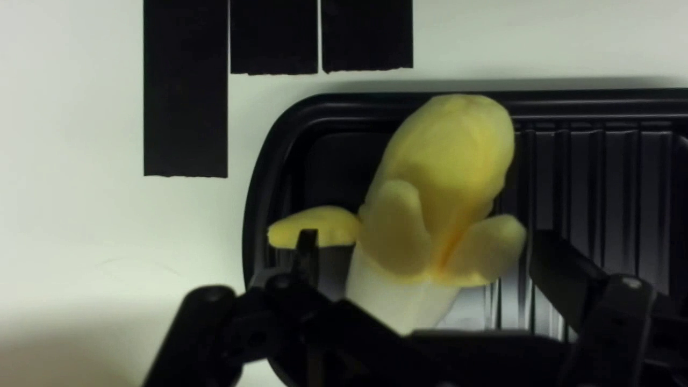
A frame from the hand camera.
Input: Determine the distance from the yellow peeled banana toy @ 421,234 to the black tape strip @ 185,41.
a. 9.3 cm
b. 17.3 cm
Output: b
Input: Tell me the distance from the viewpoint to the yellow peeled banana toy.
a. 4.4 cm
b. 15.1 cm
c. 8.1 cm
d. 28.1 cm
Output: b
